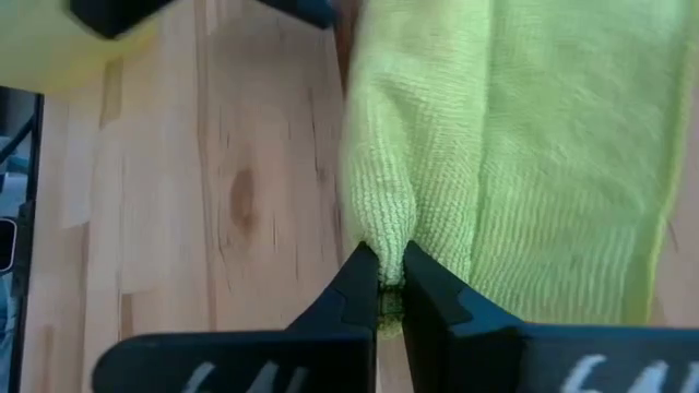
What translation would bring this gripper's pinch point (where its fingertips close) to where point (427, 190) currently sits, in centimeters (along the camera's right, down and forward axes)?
(1.3, -2.1, 0.2)

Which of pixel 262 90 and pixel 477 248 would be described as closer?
pixel 477 248

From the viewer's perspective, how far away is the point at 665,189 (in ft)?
0.326

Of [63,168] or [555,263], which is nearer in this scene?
[555,263]

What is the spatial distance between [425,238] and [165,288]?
16.6cm

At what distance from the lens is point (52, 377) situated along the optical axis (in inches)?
9.80

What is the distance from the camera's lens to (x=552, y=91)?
0.117 m

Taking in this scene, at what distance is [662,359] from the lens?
0.035 metres

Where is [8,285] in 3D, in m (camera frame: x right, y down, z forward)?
(-0.277, 0.070, 0.282)

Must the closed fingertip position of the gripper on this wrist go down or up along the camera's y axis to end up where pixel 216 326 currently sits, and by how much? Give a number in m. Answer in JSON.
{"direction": "down", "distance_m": 0.046}

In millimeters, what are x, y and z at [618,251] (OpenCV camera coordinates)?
(77, 15, 102)

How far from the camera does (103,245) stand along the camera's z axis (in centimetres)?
24.4

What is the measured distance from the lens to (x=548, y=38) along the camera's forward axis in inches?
4.68

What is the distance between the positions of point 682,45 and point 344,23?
125 millimetres

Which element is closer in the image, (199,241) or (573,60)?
(573,60)

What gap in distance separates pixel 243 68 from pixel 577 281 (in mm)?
187

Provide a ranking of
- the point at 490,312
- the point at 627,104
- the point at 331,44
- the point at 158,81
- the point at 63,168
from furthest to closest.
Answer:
1. the point at 63,168
2. the point at 158,81
3. the point at 331,44
4. the point at 627,104
5. the point at 490,312

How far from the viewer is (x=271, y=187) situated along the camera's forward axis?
175mm

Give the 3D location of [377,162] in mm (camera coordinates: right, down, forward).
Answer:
(7, -11, 108)

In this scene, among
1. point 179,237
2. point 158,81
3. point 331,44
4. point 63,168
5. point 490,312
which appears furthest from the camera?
point 63,168

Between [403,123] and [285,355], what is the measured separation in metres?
0.093

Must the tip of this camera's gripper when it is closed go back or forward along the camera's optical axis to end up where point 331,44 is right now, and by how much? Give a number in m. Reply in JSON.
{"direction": "forward", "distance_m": 0.060}

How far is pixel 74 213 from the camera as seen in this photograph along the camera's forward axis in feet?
0.881

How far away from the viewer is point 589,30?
0.374 ft

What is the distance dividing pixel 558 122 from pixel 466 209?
1.64 inches

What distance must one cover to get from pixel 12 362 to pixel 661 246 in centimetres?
41.3

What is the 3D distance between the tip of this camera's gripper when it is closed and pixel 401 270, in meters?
0.020
